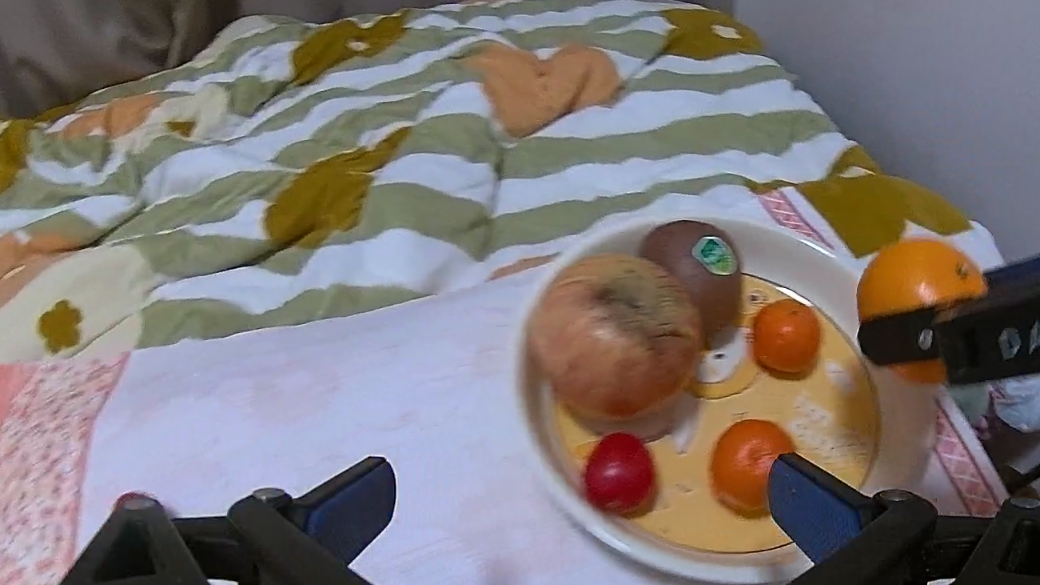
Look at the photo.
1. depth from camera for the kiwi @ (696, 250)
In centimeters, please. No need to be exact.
Around 28 cm
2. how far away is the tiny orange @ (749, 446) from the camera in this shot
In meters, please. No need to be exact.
Around 0.23 m
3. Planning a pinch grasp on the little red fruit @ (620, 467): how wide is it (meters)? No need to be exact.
Around 0.03 m
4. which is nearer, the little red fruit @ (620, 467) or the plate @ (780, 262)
The little red fruit
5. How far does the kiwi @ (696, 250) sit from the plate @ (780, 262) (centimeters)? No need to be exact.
Around 7 cm
